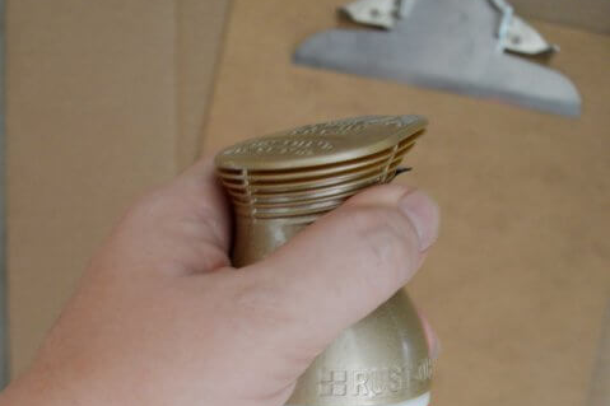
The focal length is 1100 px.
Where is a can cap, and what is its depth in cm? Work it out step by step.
Pixel: (315, 166)
Edges: (226, 189), (422, 133)
Size in pixels = sqrt((422 - 226)^2 + (189 - 133)^2) = 204 px
Real size ≈ 6.9 cm
Depth = focal length * real size / size in pixels = 1100 * 6.9 / 204 = 37.2 cm
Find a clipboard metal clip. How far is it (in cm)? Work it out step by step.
Pixel: (446, 37)
Edges: (303, 42), (576, 88)
Size in pixels = sqrt((576 - 303)^2 + (88 - 42)^2) = 277 px
Real size ≈ 13.3 cm
Depth = focal length * real size / size in pixels = 1100 * 13.3 / 277 = 52.8 cm
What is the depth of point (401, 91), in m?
0.536
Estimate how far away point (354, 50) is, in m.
0.534
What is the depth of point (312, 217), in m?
0.377
